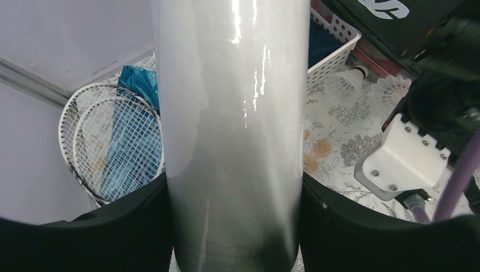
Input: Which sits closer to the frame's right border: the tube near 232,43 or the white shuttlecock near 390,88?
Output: the white shuttlecock
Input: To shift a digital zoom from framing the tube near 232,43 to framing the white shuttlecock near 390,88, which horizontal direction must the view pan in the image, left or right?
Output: right
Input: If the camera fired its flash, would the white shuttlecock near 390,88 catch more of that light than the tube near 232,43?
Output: no
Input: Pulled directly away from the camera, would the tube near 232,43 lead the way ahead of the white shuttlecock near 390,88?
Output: no
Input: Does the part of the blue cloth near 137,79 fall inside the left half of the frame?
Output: yes
